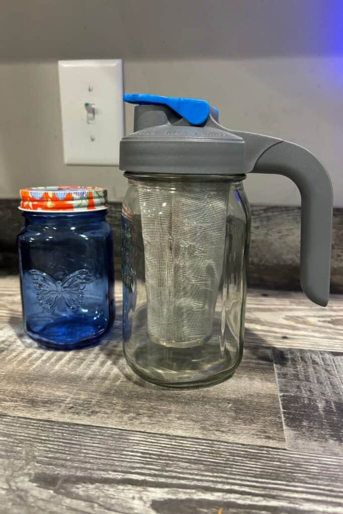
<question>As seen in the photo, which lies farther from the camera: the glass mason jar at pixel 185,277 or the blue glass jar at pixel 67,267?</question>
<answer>It would be the blue glass jar.</answer>
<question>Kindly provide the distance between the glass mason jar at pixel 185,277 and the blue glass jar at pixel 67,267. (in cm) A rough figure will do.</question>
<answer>It comes to 13 centimeters.</answer>
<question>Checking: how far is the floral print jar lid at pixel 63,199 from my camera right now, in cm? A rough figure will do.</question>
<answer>49 centimeters or so.</answer>
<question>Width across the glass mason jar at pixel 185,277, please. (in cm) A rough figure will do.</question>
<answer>Around 9 centimeters across.</answer>
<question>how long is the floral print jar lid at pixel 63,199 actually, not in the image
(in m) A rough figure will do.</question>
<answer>My estimate is 0.07 meters.</answer>
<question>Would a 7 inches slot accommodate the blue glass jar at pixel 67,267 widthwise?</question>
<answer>Yes</answer>
